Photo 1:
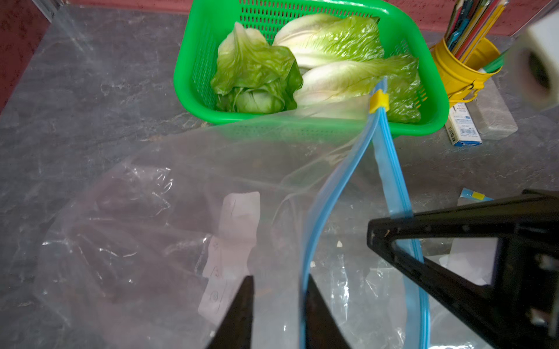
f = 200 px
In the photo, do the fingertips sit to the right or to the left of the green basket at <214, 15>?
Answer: Right.
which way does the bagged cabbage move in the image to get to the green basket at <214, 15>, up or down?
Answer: Up.
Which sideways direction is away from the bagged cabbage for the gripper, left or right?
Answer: Right.
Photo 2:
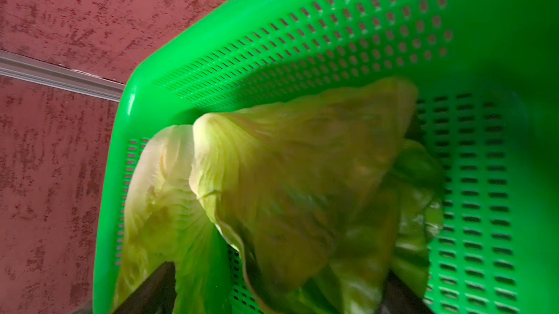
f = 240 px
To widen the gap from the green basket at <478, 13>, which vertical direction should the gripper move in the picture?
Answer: Down.
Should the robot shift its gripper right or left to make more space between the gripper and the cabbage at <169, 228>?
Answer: Right.
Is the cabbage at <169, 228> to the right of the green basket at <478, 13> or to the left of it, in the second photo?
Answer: Left.
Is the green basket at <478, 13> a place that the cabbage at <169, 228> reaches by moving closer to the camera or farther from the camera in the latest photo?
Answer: Closer.
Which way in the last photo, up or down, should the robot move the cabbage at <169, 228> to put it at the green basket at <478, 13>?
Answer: Up.
